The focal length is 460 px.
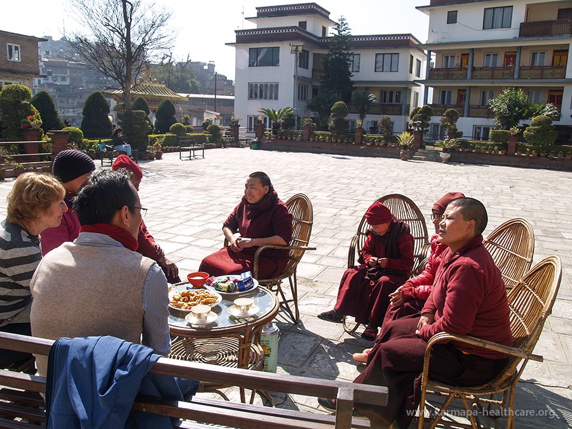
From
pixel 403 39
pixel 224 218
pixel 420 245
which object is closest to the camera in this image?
pixel 420 245

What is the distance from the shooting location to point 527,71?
26.2 m

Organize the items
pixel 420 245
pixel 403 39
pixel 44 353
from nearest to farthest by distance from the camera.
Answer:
pixel 44 353 < pixel 420 245 < pixel 403 39

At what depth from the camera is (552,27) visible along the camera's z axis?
25.6 m

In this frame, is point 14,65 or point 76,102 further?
point 76,102

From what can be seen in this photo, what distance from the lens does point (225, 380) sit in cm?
146

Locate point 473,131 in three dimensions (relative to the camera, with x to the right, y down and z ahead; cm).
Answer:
(1158, -511, 2833)

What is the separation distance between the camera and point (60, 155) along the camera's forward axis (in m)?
3.39

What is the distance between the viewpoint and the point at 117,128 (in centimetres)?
1602

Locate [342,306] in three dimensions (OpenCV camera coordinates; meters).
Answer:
(0.45, 0.74, 3.66)

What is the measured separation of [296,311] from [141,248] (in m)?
1.42

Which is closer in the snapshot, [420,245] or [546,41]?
[420,245]

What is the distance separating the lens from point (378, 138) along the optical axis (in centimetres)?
2427

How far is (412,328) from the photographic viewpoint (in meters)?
2.73

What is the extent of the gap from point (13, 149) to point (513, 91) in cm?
2219

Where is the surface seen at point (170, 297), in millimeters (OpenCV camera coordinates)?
(-733, 525, 2910)

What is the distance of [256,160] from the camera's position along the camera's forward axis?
65.5ft

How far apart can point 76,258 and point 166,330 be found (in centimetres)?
45

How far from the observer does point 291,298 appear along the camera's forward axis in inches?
183

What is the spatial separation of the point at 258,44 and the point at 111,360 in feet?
117

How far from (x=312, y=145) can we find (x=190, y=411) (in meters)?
25.1

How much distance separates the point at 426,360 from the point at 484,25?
30.7 meters

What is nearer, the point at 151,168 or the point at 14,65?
the point at 151,168
